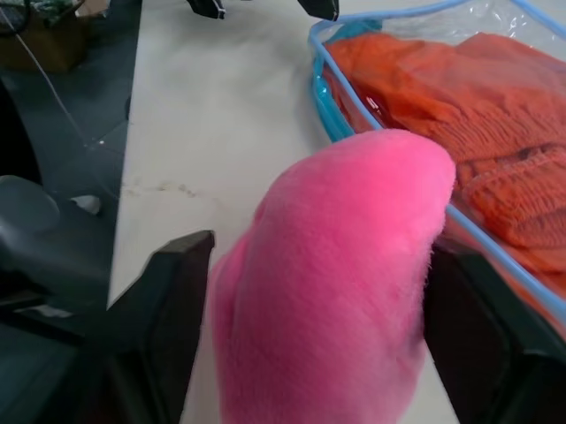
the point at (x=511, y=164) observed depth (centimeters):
17
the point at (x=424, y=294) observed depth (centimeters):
8
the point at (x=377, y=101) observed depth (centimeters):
21
